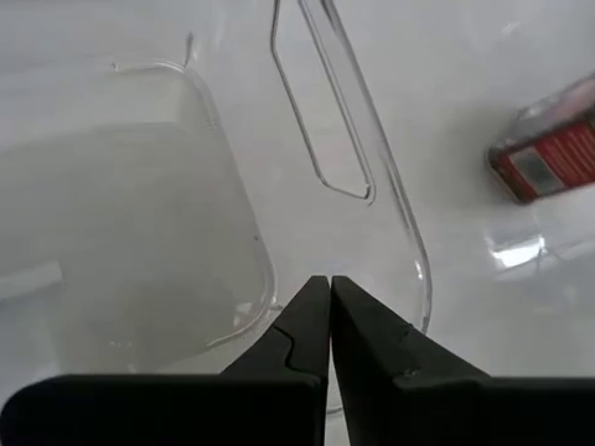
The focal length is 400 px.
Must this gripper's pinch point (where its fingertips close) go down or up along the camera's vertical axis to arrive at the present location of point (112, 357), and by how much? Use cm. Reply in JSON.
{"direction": "down", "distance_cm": 3.9}

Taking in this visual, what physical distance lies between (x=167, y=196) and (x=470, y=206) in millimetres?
178

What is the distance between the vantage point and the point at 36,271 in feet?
0.565

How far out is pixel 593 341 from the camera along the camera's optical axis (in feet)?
0.848

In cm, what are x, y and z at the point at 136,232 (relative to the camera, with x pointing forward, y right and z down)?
(18.7, -7.5, 0.4)

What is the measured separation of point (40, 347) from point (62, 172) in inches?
3.05

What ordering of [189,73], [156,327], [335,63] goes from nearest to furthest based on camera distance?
[156,327] < [189,73] < [335,63]

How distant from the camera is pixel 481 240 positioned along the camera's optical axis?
9.70 inches

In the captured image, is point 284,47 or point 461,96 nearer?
point 284,47

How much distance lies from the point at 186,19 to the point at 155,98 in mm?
50

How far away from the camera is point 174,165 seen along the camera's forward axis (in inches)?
7.80

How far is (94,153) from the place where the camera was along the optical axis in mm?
188

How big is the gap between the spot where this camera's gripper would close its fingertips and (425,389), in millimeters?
60

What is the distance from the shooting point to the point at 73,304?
17.4cm

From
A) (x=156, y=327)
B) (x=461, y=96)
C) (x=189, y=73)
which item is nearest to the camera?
(x=156, y=327)

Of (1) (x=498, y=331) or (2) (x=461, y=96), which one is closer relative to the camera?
(1) (x=498, y=331)

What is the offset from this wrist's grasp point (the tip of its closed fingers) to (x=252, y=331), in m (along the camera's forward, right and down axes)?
(0.086, -0.032, 0.033)

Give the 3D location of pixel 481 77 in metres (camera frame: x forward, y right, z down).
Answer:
(0.271, 0.124, -0.098)

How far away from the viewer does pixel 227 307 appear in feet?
0.636

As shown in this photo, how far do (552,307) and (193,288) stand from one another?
0.728 feet

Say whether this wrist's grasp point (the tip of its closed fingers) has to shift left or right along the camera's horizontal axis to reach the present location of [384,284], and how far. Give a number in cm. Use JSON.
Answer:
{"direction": "right", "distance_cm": 3.9}

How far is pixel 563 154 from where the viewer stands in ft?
0.708

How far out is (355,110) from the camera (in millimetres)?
236

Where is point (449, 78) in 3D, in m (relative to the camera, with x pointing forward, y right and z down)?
(0.262, 0.099, -0.094)

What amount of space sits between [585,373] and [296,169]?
0.734 ft

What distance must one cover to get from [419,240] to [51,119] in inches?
7.89

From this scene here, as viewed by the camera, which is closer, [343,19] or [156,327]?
[156,327]
